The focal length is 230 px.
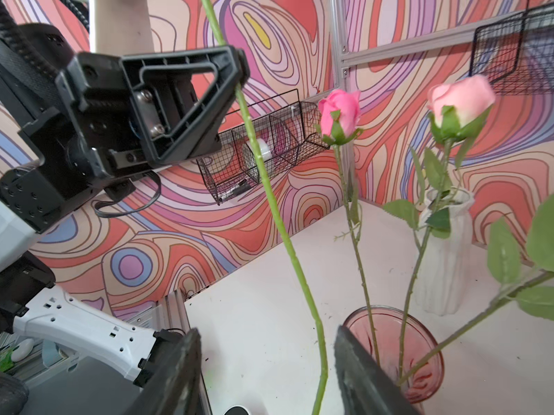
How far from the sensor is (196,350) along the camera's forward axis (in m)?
0.09

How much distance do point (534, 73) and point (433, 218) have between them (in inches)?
18.22

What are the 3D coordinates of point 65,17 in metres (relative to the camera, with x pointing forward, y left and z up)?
(0.430, 0.414, 0.350)

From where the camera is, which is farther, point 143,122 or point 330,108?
point 330,108

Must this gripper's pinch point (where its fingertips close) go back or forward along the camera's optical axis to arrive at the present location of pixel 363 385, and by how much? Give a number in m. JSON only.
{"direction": "back", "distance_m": 0.025}

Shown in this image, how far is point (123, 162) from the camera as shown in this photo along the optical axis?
149mm

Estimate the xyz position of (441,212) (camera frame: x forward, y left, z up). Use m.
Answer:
(0.239, -0.161, -0.005)

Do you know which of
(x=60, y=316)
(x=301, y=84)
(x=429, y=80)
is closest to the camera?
(x=60, y=316)

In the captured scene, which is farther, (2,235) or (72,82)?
(2,235)

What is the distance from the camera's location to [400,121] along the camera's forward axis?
711mm

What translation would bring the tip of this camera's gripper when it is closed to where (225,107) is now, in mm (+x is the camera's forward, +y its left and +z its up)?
(50, 26, 109)

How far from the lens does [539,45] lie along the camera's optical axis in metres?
0.44

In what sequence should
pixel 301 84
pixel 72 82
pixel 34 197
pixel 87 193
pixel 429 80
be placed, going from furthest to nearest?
pixel 301 84, pixel 429 80, pixel 87 193, pixel 34 197, pixel 72 82

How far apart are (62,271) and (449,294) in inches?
34.55

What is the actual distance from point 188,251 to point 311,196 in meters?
0.48

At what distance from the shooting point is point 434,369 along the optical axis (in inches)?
9.27

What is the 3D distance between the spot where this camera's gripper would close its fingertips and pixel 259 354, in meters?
0.48

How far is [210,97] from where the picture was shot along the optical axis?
0.14 metres

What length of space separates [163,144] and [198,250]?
0.62m

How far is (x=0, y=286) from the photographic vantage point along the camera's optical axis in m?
0.31

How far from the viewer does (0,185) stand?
0.20 metres

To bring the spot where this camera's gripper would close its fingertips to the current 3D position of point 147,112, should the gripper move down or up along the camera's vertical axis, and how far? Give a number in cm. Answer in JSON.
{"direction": "up", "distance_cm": 10.8}

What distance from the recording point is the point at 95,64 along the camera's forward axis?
0.13 m

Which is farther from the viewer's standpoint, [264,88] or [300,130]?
[300,130]

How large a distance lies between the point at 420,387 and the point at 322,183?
0.72m

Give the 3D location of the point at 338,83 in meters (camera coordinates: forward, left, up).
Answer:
(0.793, -0.203, 0.391)

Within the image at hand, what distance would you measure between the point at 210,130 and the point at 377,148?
77.1cm
